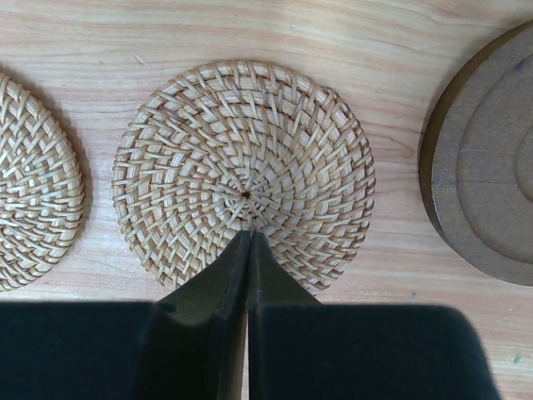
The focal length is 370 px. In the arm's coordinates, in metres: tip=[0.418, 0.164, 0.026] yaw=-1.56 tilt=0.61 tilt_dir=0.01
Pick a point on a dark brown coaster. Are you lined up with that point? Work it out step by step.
Dark brown coaster: at (496, 151)
Where the gripper would land if lowered straight down: (250, 239)
Gap right in the picture ≈ 0.096 m
Gap up in the picture ≈ 0.037 m
Picture right, in the arm's axes = (cos(yaw), sin(yaw)) = (cos(-1.56), sin(-1.56)) = (0.011, -1.000)
Picture up, in the arm's axes = (-sin(yaw), cos(yaw)) = (1.000, 0.011)
Move = gap right × picture right + gap up × picture up = 0.096 × (0.011, -1.000) + 0.037 × (1.000, 0.011) = (0.038, -0.096) m
New position = tip + move = (0.418, 0.164) + (0.038, -0.096) = (0.456, 0.068) m
Distance to move = √(0.038² + (-0.096)²) = 0.103 m
Lined up (within 0.02 m)? 0.103 ≥ 0.02, so no
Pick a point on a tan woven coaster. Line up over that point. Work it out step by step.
Tan woven coaster: at (242, 144)
Where the gripper would land if lowered straight down: (250, 239)
Gap right in the picture ≈ -0.003 m
Gap up in the picture ≈ 0.039 m
Picture right, in the arm's axes = (cos(yaw), sin(yaw)) = (cos(-1.56), sin(-1.56)) = (0.011, -1.000)
Picture up, in the arm's axes = (-sin(yaw), cos(yaw)) = (1.000, 0.011)
Move = gap right × picture right + gap up × picture up = -0.003 × (0.011, -1.000) + 0.039 × (1.000, 0.011) = (0.039, 0.003) m
New position = tip + move = (0.418, 0.164) + (0.039, 0.003) = (0.457, 0.167) m
Distance to move = √(0.039² + 0.003²) = 0.039 m
Lined up already (within 0.02 m)? 0.039 ≥ 0.02, so no
